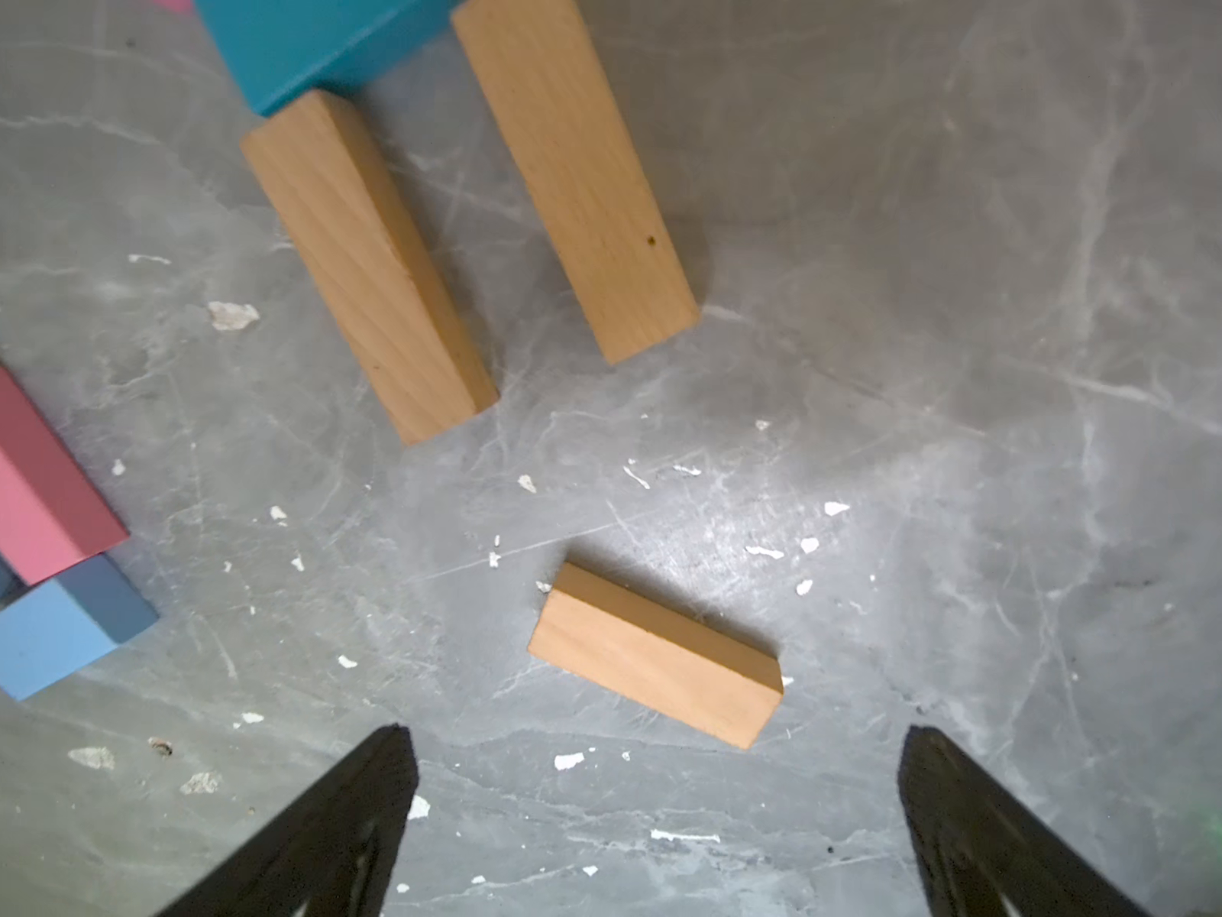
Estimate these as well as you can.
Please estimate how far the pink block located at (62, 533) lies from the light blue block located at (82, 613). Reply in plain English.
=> It comes to 28 millimeters.
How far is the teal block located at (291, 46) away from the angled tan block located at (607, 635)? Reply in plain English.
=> It's about 154 millimeters.
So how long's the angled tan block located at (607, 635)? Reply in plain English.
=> It's 74 millimeters long.
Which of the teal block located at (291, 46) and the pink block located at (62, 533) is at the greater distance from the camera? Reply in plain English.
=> Farther: the pink block
